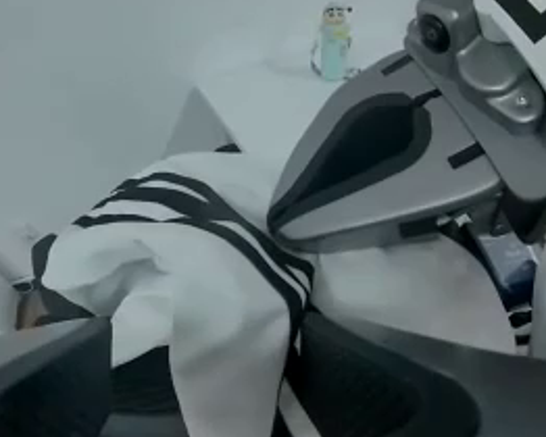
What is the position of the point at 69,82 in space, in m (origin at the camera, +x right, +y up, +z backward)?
(-0.607, 0.407, -0.762)

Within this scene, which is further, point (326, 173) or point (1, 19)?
point (1, 19)

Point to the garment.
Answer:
(219, 356)

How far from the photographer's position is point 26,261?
1.149 metres

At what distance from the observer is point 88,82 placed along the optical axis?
2.598 ft

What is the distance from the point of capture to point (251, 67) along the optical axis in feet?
3.194

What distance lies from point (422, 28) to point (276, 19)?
992mm

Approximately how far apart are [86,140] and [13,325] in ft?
3.189

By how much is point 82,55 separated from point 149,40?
8.21 inches

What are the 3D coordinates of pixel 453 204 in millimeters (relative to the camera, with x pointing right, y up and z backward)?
(68, 4, -115)

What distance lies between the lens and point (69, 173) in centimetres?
97.1

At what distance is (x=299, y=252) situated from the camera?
0.157 metres

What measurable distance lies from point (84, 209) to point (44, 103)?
47.2 cm

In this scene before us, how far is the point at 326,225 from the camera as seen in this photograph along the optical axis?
0.460 feet

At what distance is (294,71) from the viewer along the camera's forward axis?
93.7 centimetres

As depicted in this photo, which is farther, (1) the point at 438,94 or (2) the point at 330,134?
(2) the point at 330,134

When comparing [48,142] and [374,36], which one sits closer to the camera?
[48,142]

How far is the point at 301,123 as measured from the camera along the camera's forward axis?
750mm
